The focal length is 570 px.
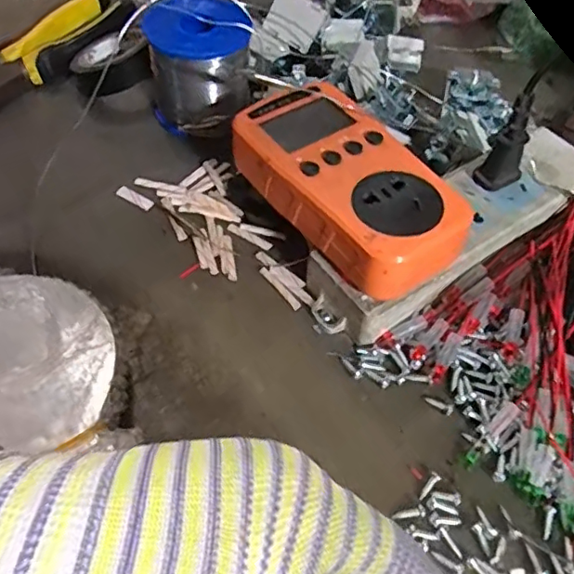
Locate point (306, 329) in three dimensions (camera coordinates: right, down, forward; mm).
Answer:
(11, 22, 302)

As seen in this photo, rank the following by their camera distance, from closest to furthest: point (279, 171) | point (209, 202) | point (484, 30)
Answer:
point (279, 171) < point (209, 202) < point (484, 30)

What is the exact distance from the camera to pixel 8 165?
34.3cm

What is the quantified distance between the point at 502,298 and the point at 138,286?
19.4 centimetres

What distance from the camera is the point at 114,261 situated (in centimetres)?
32.4

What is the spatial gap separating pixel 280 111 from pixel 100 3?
0.229m

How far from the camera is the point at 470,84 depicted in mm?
392

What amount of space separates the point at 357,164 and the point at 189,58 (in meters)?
0.136

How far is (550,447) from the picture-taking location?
10.30 inches

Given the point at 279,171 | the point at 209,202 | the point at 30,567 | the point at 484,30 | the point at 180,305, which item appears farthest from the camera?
the point at 484,30

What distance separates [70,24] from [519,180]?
1.119 feet

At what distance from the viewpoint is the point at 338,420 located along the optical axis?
0.274 metres

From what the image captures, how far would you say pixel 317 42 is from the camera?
404 millimetres

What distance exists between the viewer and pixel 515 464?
0.864 feet

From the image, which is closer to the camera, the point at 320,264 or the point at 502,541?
the point at 502,541

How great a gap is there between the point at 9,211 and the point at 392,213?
21.7 cm

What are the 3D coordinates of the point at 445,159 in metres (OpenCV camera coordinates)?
(0.099, -0.080, 0.358)

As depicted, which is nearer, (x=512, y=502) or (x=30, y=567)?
(x=30, y=567)

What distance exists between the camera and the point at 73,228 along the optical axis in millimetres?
333

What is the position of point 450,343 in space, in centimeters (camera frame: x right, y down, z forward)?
(8.3, 2.8, 28.9)

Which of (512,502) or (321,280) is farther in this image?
(321,280)

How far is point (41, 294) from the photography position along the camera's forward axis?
26.7 centimetres

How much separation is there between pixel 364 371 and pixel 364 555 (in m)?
0.151
